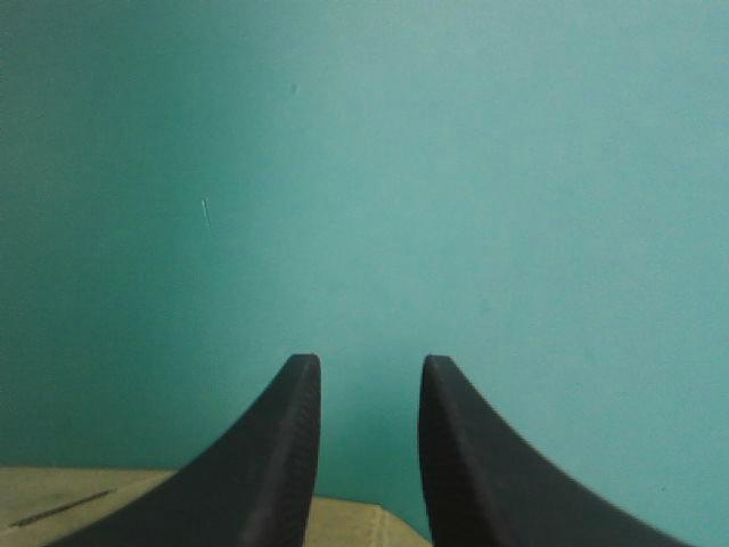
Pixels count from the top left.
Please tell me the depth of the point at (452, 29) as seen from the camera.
The depth of the point at (452, 29) is 334 millimeters.

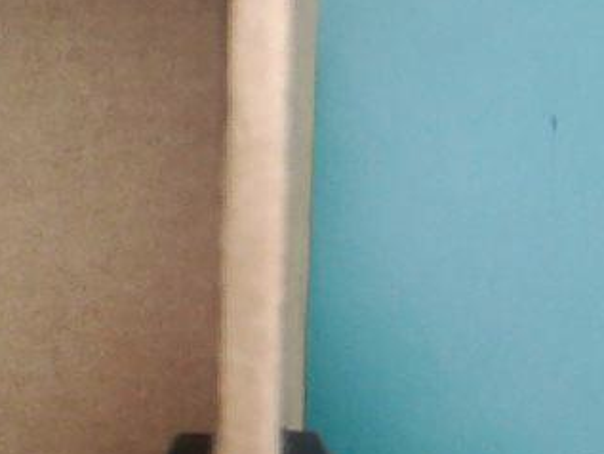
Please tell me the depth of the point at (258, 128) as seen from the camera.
The depth of the point at (258, 128) is 81 millimeters.

